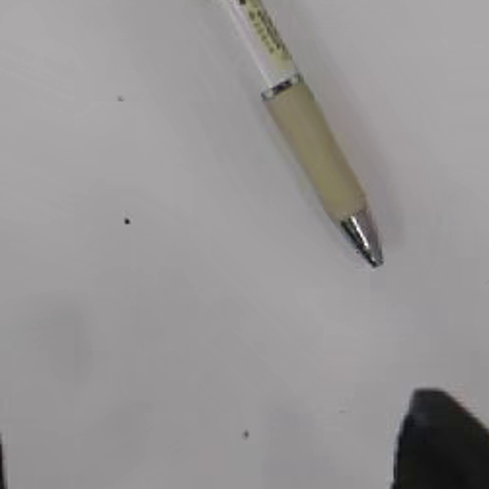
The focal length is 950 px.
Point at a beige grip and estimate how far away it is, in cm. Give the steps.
Pixel: (297, 112)
Edges: (284, 90), (350, 214)
Span in the image = sqrt((350 - 284)^2 + (214 - 90)^2) = 140 px
Real span: about 3.6 cm
Depth = focal length * real span / span in the image = 950 * 3.6 / 140 = 24.4 cm
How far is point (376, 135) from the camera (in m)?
0.256
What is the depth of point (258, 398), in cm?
26.5
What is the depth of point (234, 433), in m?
0.266
